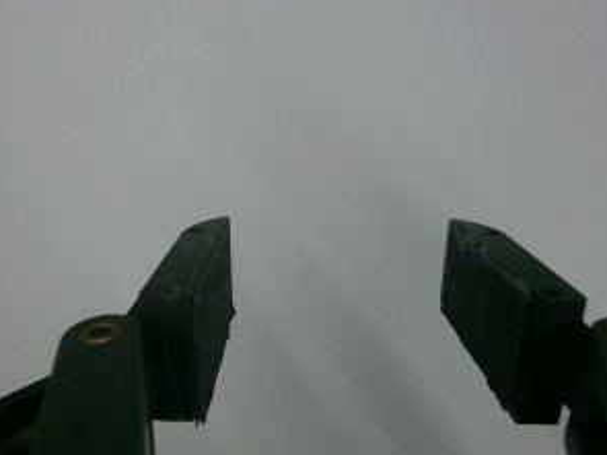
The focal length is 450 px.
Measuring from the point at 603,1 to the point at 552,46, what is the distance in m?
0.047

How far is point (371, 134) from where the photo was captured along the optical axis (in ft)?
0.702

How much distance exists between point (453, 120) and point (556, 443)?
0.144 m

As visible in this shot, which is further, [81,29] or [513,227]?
[81,29]

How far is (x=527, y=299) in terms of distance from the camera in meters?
0.071

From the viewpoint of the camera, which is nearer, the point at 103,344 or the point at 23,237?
the point at 103,344

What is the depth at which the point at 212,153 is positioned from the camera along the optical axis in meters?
0.210

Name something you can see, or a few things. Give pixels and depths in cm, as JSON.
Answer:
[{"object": "white table", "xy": [307, 110], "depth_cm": 21.9}]

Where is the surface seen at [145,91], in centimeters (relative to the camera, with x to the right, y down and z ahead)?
(-7.9, -6.8, 22.2)

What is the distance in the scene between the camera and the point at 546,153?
212 millimetres

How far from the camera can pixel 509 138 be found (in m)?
0.214

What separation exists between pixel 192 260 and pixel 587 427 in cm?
6.8

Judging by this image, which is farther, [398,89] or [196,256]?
[398,89]

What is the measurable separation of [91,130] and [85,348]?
0.178 meters

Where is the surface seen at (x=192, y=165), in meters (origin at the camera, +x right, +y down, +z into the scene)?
(-0.052, -0.029, 0.208)

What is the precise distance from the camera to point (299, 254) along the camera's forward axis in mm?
193

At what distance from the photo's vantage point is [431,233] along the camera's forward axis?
197mm

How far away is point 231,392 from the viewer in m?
0.174
